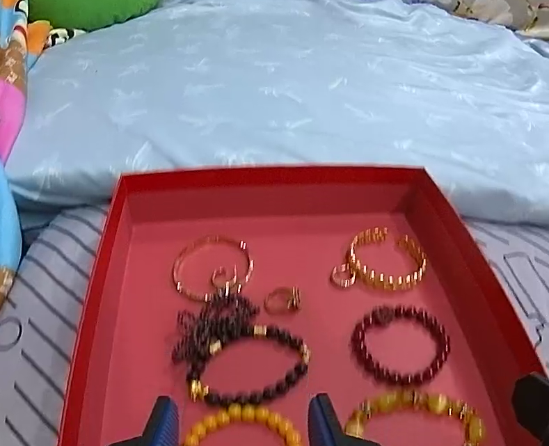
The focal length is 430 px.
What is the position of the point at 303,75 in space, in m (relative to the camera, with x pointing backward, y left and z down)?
(-0.512, -0.038, -0.184)

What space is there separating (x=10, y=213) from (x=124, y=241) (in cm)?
11.0

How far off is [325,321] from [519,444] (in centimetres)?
14.4

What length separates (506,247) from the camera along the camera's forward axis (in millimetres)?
335

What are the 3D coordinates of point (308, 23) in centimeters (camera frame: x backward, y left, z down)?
(-76.3, -7.0, -38.7)

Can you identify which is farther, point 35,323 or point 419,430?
point 35,323

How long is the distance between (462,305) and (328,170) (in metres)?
0.140

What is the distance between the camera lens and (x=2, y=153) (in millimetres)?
344

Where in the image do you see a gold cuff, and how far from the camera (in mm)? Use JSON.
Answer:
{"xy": [383, 280], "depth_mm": 289}

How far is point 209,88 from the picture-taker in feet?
1.525

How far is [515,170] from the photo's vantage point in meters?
0.379

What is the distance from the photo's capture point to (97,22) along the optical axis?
0.742m

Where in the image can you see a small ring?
(284, 298)

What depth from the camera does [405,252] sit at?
1.051 feet

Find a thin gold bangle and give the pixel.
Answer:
(212,240)

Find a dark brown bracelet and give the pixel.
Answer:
(248, 394)

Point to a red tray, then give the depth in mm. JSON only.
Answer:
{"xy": [95, 329], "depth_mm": 215}

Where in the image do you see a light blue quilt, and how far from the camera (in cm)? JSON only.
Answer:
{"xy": [310, 85], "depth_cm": 48.6}

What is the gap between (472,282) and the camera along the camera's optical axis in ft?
0.853

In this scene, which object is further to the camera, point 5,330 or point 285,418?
point 5,330

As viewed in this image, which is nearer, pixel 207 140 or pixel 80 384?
pixel 80 384

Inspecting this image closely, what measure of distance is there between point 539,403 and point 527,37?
46.42 inches

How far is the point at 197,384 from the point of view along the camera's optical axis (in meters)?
0.219
